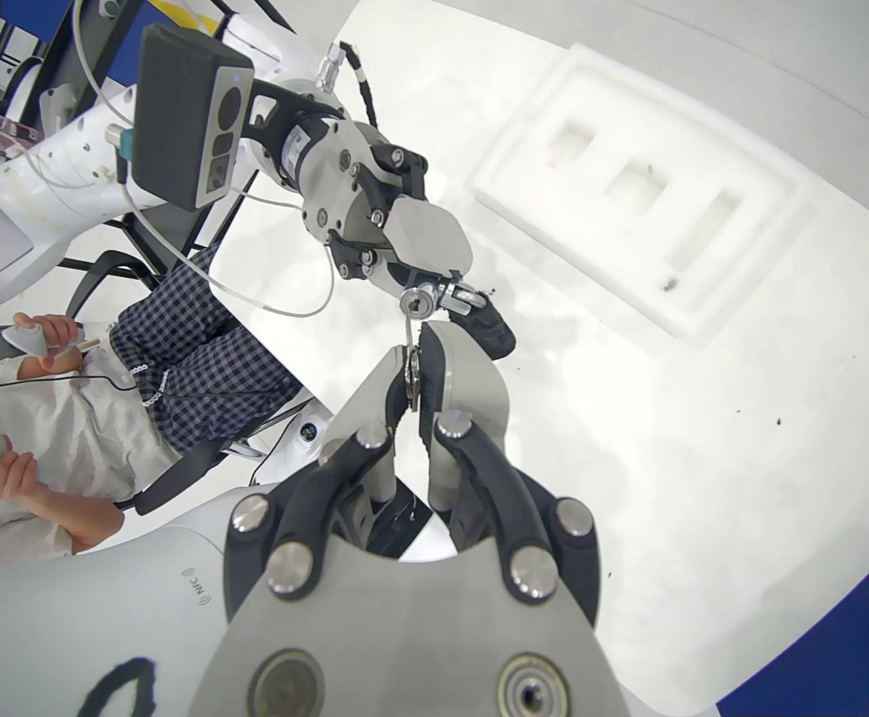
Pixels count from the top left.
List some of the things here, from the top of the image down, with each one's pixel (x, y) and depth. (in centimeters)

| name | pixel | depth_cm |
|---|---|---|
| white foam tray | [654, 194] | 34.2 |
| black office chair | [182, 228] | 90.6 |

